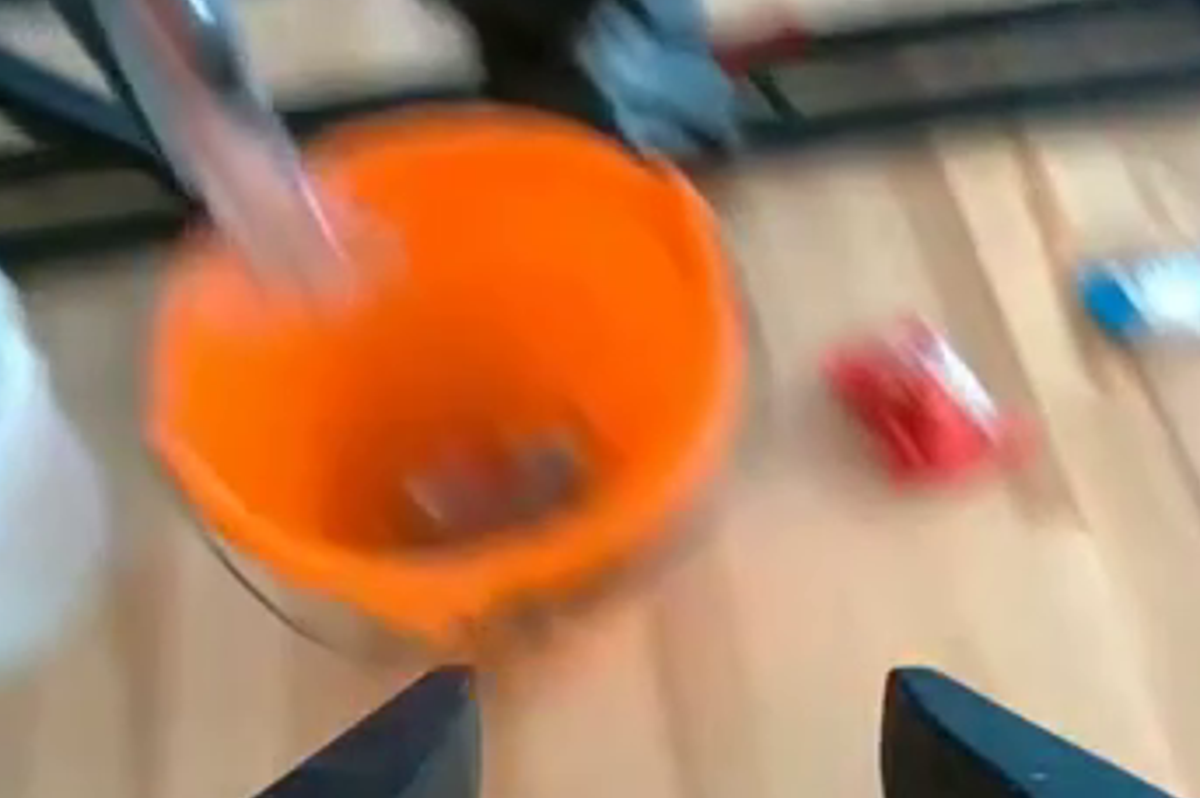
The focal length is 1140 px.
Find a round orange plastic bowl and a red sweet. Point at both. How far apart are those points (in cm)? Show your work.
Round orange plastic bowl: at (544, 320), depth ≈ 40.7 cm
Red sweet: at (939, 428), depth ≈ 42.6 cm
Gap across the image ≈ 15.1 cm
Depth gap = 42.6 − 40.7 = 1.9 cm
Distance = √(gap across the image² + depth gap²) = √(15.1² + 1.9²) = 15.2 cm
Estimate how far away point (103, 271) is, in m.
0.523
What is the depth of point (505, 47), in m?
0.474
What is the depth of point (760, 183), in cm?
52.2
